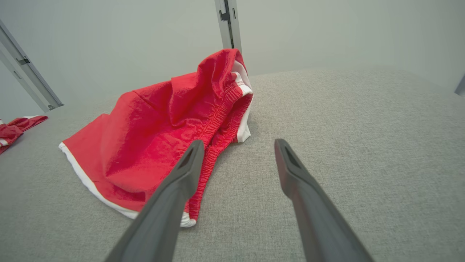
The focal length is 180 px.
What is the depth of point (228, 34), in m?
0.738
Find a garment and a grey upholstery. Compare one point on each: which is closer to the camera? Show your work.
Garment: at (125, 151), depth ≈ 21.3 cm
Grey upholstery: at (370, 124), depth ≈ 25.0 cm
Compare the depths: 21.3 < 25.0
Answer: garment
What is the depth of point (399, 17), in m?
0.649
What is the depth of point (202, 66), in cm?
22.7
